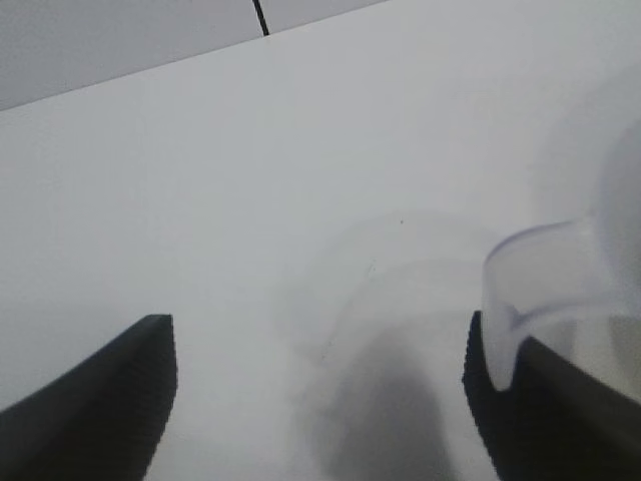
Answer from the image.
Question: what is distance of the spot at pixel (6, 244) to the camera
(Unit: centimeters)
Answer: 25.8cm

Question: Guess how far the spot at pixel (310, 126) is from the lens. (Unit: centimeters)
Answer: 26.6cm

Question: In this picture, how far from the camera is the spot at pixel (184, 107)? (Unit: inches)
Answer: 12.0in

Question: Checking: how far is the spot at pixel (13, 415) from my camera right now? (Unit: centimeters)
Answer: 7.8cm

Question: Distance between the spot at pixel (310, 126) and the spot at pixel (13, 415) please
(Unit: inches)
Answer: 8.2in

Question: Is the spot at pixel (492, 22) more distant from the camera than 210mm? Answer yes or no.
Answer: Yes

